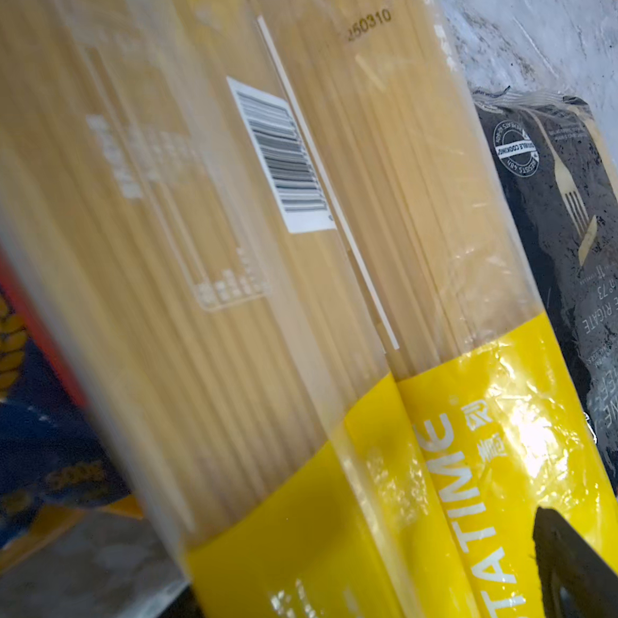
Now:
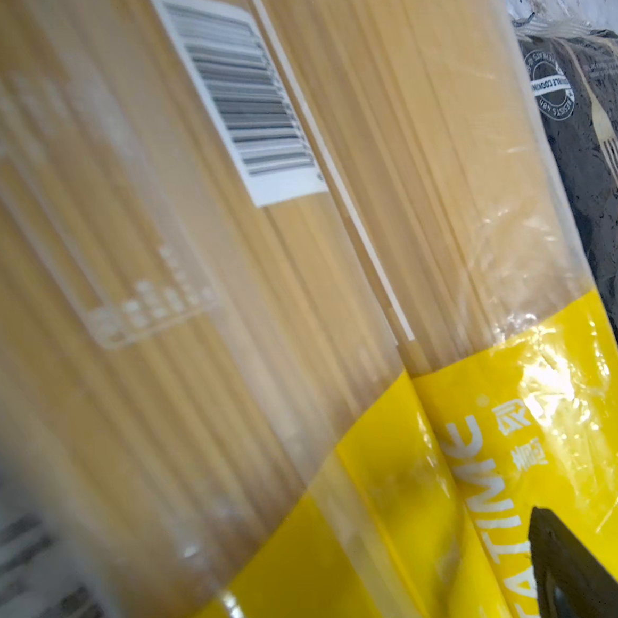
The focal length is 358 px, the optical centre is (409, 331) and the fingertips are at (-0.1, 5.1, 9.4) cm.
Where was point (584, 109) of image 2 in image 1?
[547, 167]
